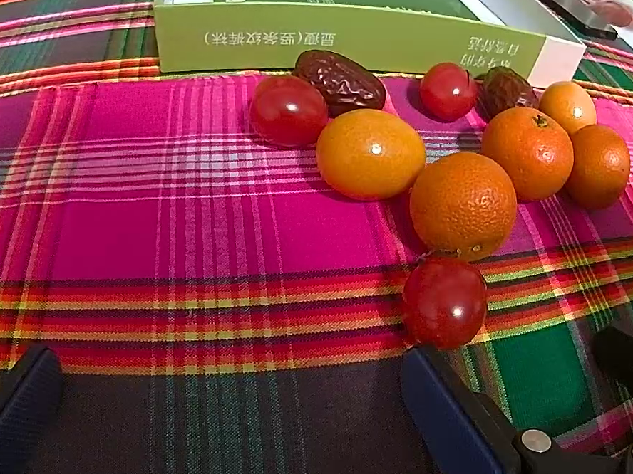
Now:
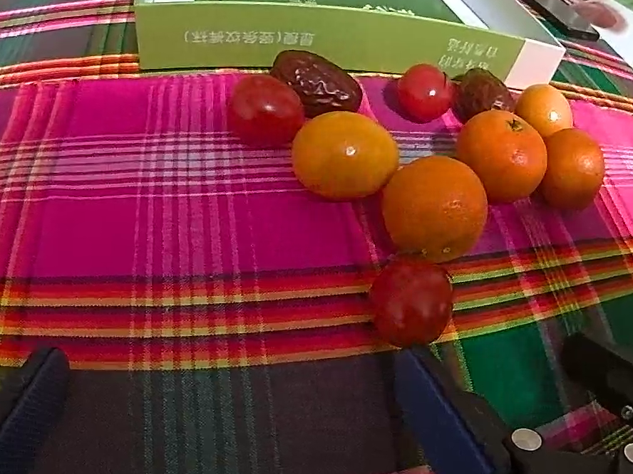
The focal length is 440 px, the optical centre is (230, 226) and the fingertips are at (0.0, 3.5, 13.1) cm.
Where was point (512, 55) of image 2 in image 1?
[534, 53]
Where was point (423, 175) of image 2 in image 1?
[451, 172]
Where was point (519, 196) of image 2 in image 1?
[546, 193]
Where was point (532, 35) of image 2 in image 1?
[552, 33]
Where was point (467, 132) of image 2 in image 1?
[492, 129]
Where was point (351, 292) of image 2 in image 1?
[380, 293]
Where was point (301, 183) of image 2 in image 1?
[326, 183]
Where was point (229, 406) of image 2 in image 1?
[255, 411]
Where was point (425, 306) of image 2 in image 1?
[460, 305]
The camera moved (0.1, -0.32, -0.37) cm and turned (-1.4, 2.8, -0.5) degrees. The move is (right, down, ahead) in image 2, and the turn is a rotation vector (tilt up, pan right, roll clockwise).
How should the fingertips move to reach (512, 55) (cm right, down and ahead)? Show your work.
Same point in image 1: (534, 53)
Lens distortion: too large to triangulate
Depth by eye ≈ 19.5 cm
Right of the camera ≈ 15.8 cm
Down from the camera ≈ -9.6 cm
From the fingertips = (right, down, depth) − fingertips = (15.8, -9.6, 19.5) − (0.0, 3.5, 13.1) = (15.8, -13.1, 6.4) cm
Would closing now pinch that exact spot? no
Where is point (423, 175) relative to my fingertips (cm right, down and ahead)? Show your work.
Same point in image 1: (451, 172)
Lens distortion: too large to triangulate
Depth by eye ≈ 12.7 cm
Right of the camera ≈ 6.0 cm
Down from the camera ≈ -1.6 cm
From the fingertips = (right, down, depth) − fingertips = (6.0, -1.6, 12.7) − (0.0, 3.5, 13.1) = (6.0, -5.1, -0.4) cm
Would closing now pinch that exact spot? no
